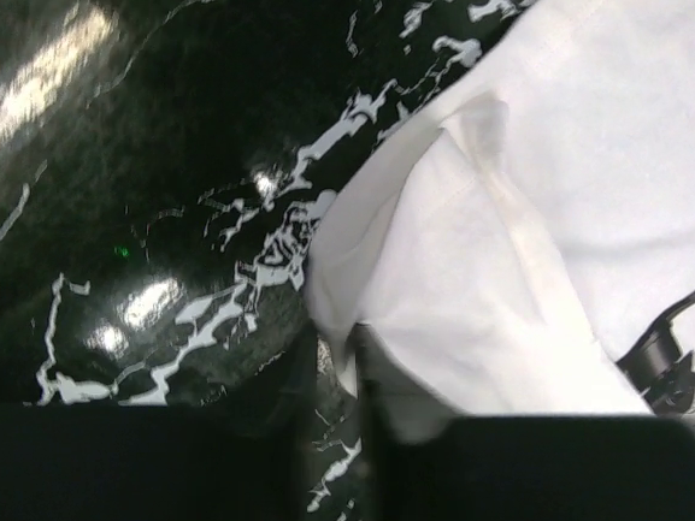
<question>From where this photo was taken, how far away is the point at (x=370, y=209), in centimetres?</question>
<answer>18.2</answer>
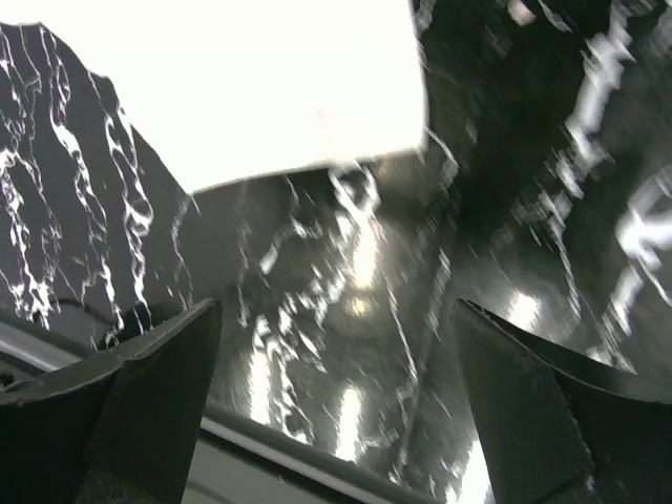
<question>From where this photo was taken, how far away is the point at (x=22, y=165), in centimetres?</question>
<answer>31.2</answer>
